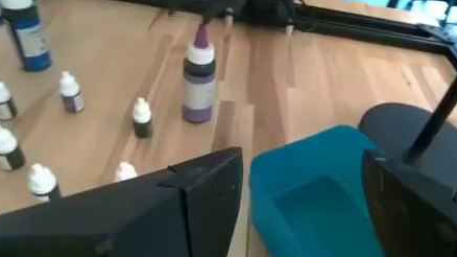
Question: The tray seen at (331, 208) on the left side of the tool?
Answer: No

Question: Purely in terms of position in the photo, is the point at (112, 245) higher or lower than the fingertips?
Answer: Lower

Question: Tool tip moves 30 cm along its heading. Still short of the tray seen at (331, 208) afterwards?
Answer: No

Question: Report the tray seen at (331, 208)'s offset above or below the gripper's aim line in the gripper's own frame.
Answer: 15.5 cm down

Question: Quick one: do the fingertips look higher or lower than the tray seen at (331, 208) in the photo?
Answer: Higher

